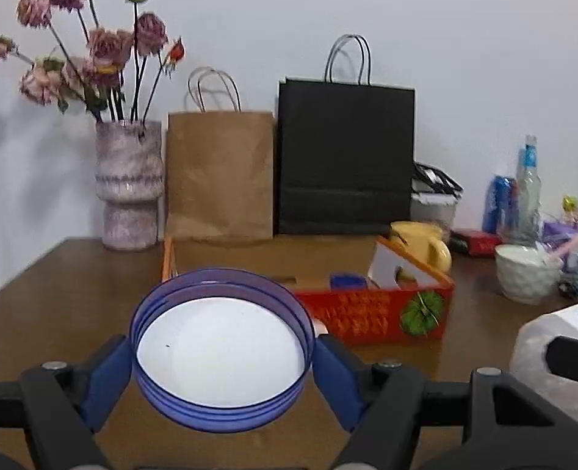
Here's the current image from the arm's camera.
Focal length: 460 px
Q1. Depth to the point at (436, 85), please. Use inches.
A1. 35.8 inches

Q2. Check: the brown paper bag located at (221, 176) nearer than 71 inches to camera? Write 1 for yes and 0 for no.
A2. 1

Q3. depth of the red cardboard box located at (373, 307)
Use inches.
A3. 18.8 inches

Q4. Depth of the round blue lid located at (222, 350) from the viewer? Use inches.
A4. 5.5 inches

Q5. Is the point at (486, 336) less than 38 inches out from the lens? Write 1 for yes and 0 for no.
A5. 1

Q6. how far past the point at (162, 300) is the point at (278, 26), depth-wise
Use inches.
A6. 27.4 inches

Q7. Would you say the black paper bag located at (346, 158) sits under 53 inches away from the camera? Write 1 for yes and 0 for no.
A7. 1

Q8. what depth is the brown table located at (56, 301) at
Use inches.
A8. 21.3 inches

